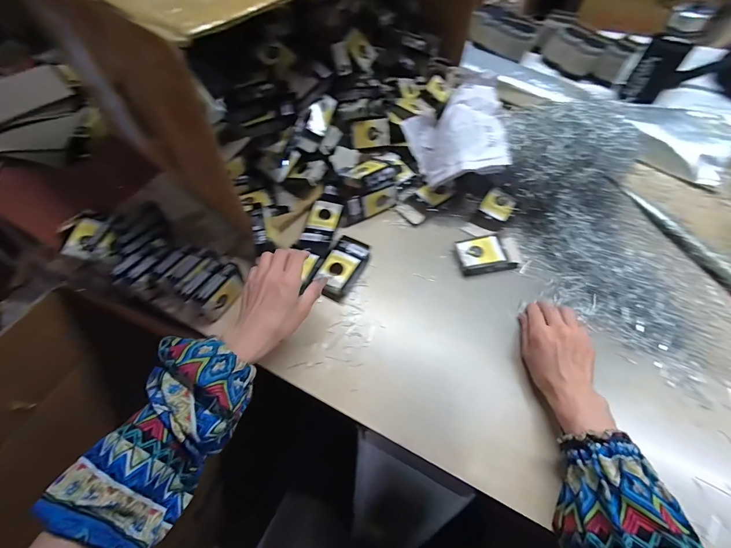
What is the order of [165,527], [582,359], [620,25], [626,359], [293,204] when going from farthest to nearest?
[620,25] > [293,204] > [626,359] > [582,359] > [165,527]

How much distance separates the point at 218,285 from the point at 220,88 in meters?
0.290

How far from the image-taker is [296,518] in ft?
1.696

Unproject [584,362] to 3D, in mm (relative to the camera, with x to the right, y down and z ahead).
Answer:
(259, 104, 396)

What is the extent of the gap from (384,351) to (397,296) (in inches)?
3.49

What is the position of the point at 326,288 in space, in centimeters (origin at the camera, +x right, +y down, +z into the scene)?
(-5.6, 2.1, 47.9)

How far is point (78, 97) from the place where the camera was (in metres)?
0.802

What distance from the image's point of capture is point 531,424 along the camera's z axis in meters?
0.406

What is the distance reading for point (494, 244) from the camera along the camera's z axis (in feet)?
1.734

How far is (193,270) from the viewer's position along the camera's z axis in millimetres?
480

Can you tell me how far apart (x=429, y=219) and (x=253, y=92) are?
0.335 m

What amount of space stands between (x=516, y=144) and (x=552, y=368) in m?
0.333

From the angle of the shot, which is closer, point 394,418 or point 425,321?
point 394,418

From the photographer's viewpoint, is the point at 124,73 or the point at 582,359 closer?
the point at 582,359

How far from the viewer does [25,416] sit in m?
0.610

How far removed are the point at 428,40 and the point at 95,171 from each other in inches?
32.68

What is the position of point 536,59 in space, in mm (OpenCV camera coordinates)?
(459, -575, 901)

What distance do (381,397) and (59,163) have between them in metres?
0.837

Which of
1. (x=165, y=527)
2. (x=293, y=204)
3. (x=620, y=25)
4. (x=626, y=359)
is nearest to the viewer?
(x=165, y=527)

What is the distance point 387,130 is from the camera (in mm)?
603

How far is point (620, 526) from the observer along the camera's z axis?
27.9 cm

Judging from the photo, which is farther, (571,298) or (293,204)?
(293,204)

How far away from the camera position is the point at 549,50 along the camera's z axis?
0.839m
